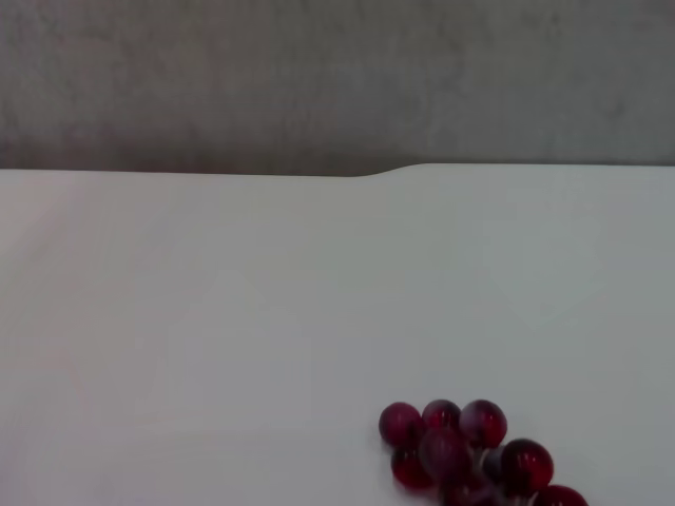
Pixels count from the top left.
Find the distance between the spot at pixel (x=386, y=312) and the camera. about 14.4 in
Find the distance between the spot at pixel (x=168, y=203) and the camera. about 19.0 in
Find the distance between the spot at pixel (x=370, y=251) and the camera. about 16.3 in
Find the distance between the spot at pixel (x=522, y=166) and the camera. about 19.2 in
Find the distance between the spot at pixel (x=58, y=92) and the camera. about 20.7 in
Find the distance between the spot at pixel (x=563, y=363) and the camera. about 12.8 in
